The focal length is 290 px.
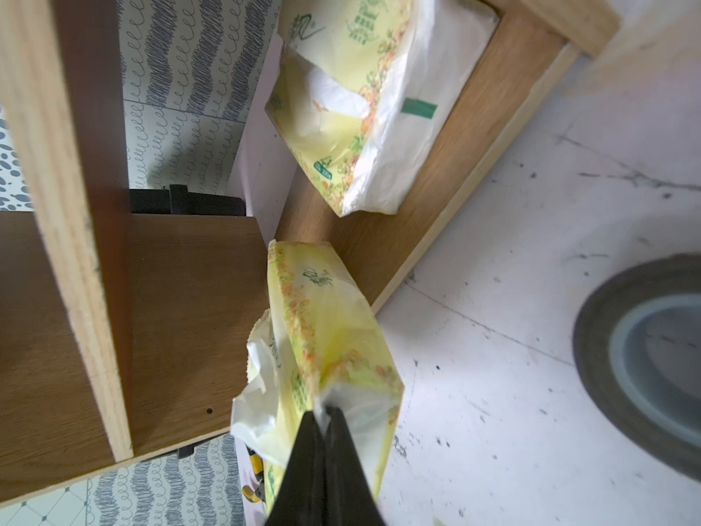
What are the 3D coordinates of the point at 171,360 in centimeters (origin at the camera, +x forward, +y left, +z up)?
(25.8, 16.7, -8.5)

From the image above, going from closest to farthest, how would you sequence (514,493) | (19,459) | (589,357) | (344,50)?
(589,357), (344,50), (514,493), (19,459)

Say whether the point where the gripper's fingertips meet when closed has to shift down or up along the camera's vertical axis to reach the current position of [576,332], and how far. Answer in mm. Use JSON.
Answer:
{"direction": "up", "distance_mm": 27}

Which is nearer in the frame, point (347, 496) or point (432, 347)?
point (347, 496)

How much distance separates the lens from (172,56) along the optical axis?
1.218 ft

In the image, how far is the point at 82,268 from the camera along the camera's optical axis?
0.08 m

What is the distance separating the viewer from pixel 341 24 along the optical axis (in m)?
0.13

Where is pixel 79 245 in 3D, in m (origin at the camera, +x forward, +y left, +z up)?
(0.075, 0.077, 0.005)

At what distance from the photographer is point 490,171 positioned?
0.15 m

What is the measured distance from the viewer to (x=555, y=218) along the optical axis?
134mm

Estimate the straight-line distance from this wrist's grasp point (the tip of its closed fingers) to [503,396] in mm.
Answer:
104

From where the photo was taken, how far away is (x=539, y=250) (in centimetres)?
14.0

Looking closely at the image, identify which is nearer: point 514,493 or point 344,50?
point 344,50

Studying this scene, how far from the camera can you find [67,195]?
6.6cm

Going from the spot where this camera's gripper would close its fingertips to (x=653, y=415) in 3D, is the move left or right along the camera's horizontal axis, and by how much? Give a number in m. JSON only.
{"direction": "right", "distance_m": 0.096}

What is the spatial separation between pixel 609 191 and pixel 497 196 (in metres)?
0.04

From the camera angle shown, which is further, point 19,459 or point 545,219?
point 19,459

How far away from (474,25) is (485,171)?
0.06 metres

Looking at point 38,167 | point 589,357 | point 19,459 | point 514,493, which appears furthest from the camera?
point 19,459

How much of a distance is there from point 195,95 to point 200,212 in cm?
17.4

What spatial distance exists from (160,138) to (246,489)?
58.2 cm

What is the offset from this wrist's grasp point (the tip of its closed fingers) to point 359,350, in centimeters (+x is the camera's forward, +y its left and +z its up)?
(1.0, -1.3, 2.0)

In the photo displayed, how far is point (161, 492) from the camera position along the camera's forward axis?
549 millimetres

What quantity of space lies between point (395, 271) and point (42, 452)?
0.883ft

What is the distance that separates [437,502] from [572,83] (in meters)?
0.22

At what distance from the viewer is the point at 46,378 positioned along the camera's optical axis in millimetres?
208

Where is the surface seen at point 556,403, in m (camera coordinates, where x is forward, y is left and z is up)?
(0.138, -0.087, -0.056)
